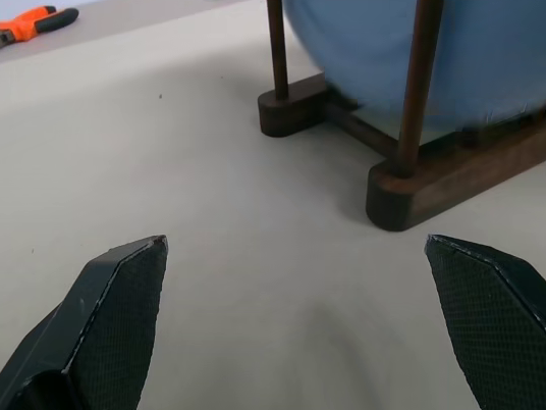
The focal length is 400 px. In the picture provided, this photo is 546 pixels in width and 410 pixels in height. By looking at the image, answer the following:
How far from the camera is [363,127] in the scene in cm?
21.1

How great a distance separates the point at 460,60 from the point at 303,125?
10.7cm

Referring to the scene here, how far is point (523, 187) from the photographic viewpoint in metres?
0.175

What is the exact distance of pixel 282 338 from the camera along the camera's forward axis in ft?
0.409

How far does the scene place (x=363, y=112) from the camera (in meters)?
0.222

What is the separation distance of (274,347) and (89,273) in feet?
0.224

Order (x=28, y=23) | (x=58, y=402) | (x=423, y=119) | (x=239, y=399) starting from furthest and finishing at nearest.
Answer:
(x=28, y=23) → (x=423, y=119) → (x=239, y=399) → (x=58, y=402)

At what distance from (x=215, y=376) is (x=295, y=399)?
0.023 m

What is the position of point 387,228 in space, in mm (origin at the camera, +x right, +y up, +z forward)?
(46, -10, 164)

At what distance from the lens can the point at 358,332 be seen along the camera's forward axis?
124 mm

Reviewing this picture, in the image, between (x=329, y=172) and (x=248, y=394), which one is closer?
(x=248, y=394)

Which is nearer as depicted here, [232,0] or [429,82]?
[429,82]

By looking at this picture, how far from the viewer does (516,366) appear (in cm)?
6.8

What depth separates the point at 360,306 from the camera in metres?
0.133

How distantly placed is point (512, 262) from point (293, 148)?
149 millimetres

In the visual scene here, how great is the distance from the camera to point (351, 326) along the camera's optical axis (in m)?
0.127

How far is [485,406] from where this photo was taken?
0.077 metres

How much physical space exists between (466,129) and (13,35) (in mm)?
475

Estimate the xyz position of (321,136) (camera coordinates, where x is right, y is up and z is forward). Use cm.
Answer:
(2.7, 3.8, 22.4)

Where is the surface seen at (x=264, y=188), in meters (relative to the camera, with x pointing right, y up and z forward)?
(-0.004, 0.008, 0.189)

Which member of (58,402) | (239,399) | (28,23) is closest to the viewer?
(58,402)

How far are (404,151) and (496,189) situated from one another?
5.1cm

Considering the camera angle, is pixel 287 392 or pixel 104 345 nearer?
pixel 104 345
